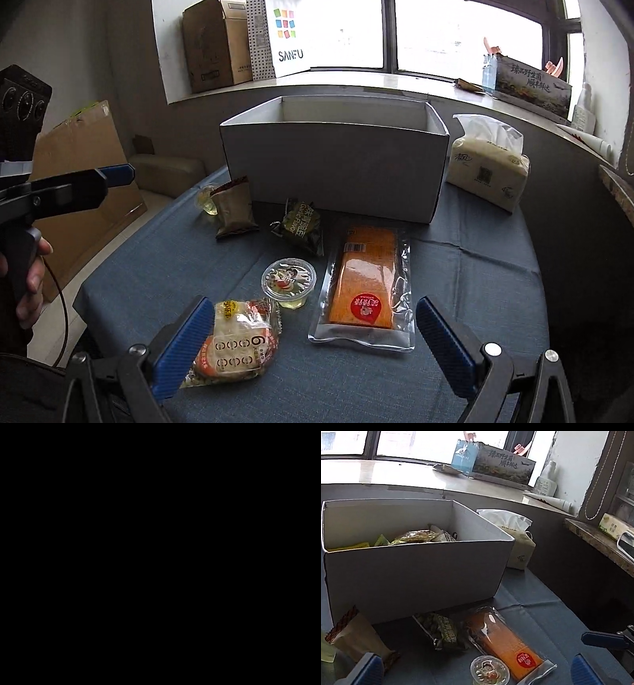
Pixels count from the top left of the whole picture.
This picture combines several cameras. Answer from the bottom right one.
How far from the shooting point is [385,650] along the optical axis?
24.2cm

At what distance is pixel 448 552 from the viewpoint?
306 mm

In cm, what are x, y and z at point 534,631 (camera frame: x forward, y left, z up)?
(36.9, -9.9, -12.5)

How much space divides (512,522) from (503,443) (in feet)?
2.812

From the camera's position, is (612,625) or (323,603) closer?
(323,603)

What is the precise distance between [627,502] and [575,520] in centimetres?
28.1

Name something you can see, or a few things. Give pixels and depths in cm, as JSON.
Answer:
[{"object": "white box", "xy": [409, 572], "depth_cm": 28.1}, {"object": "lidded cup", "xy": [489, 673], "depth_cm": 23.7}]

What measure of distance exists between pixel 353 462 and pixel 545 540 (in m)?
0.805

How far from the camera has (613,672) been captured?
1.049ft

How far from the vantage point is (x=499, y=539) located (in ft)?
1.333

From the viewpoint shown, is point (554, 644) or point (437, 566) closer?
point (437, 566)

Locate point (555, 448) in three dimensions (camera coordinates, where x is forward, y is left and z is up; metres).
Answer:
(0.920, -0.351, 0.512)

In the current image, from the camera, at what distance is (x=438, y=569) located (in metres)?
0.311

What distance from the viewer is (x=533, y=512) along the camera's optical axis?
727 mm

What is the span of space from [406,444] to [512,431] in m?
0.568

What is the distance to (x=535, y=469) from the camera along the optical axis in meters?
1.087

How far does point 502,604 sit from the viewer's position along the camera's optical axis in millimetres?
417

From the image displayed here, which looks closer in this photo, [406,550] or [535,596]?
[406,550]
